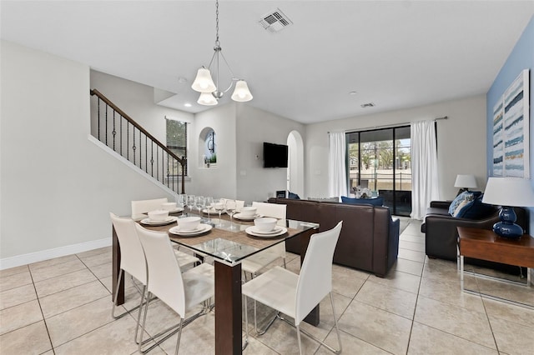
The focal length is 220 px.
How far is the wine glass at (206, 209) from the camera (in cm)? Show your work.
Endpoints: (210, 196), (207, 222)
Physical size ≈ 25.9 cm
Apparent size = √((210 - 207)² + (222 - 196)²) = 26 px
Distance from the camera = focal length × physical size / apparent size = 220 × 25.9 / 26 = 219.2 cm
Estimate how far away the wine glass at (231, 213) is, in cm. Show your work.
Endpoints: (230, 199), (230, 224)
Physical size ≈ 25.4 cm
Apparent size = 224 - 199 = 25 px
Distance from the camera = focal length × physical size / apparent size = 220 × 25.4 / 25 = 223.5 cm
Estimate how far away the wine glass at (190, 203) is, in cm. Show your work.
Endpoints: (190, 194), (190, 212)
Physical size ≈ 17.4 cm
Apparent size = 212 - 194 = 18 px
Distance from the camera = focal length × physical size / apparent size = 220 × 17.4 / 18 = 212.7 cm
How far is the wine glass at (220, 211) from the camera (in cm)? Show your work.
Endpoints: (221, 198), (220, 225)
Physical size ≈ 27.3 cm
Apparent size = √((221 - 220)² + (225 - 198)²) = 27 px
Distance from the camera = focal length × physical size / apparent size = 220 × 27.3 / 27 = 222.4 cm
